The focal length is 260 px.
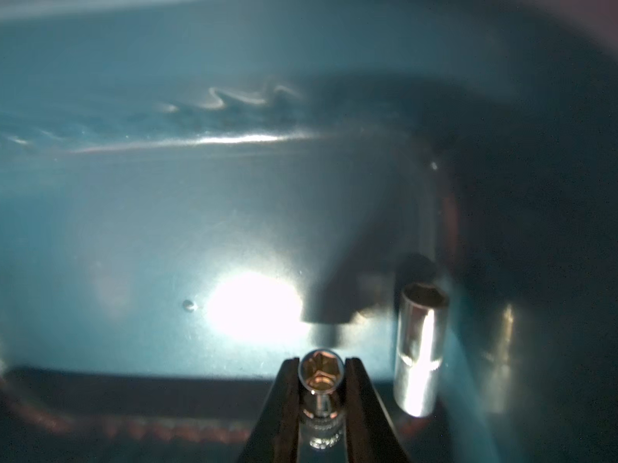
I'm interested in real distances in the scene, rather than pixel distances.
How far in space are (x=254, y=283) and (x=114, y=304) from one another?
6.8 centimetres

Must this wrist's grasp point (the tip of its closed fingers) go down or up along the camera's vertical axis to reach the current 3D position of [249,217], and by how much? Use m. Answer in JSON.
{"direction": "up", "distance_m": 0.055}

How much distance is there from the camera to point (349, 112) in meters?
0.085

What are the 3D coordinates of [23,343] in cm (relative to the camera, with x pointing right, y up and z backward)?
(-14.3, -5.2, -13.8)

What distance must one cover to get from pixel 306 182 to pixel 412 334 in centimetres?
6.5

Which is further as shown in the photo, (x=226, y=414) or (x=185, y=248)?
(x=226, y=414)

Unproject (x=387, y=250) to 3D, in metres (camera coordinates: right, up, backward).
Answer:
(0.031, -0.007, -0.100)

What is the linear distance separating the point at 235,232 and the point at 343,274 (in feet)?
0.151

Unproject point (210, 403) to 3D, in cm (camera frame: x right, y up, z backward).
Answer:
(-5.0, -8.1, -13.5)

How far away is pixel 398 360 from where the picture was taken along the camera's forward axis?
10.0 centimetres

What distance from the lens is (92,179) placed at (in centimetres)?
10.5

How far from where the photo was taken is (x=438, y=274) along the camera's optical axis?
0.323 feet

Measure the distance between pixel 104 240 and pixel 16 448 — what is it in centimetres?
11.7

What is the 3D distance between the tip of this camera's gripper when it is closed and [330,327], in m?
0.021

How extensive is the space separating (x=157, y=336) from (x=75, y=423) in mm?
77

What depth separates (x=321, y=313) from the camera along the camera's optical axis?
0.368 feet

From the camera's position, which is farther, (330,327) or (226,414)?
(226,414)

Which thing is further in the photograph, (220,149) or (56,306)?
(56,306)

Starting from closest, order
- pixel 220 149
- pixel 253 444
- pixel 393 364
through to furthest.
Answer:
pixel 253 444
pixel 220 149
pixel 393 364

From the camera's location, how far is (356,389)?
0.078 m

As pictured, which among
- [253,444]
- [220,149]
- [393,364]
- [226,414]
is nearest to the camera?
[253,444]

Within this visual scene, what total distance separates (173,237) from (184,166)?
28 mm

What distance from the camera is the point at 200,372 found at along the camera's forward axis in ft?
0.427

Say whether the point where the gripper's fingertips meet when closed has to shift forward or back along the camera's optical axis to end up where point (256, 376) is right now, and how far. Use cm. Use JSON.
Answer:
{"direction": "forward", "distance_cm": 3.1}

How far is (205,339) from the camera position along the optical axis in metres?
0.124

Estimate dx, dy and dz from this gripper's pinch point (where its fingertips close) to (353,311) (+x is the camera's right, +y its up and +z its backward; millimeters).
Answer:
(14, 17, -14)

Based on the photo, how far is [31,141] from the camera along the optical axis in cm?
10.0
